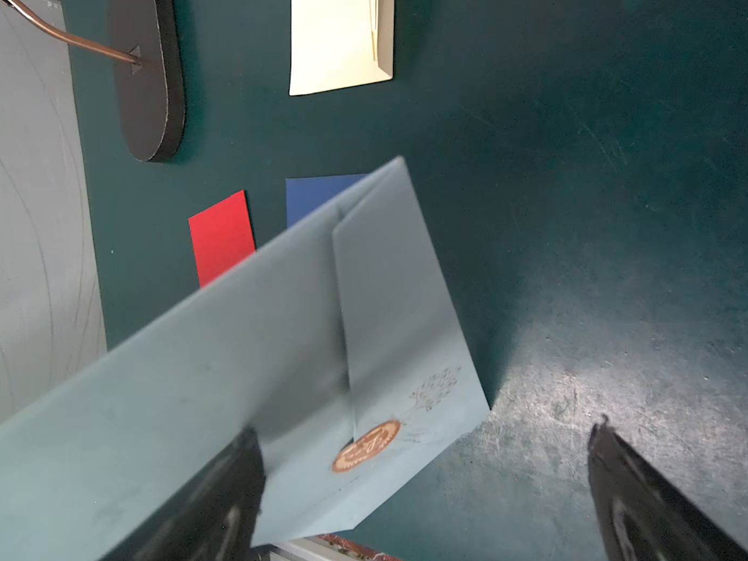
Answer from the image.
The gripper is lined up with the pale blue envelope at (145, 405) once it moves 5.6 cm left and 2.9 cm up.
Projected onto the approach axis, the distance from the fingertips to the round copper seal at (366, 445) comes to 4.0 cm.
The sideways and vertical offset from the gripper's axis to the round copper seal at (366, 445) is 2.3 cm left and 5.1 cm down.
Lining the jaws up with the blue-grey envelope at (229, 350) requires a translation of 4.1 cm left and 3.6 cm up.
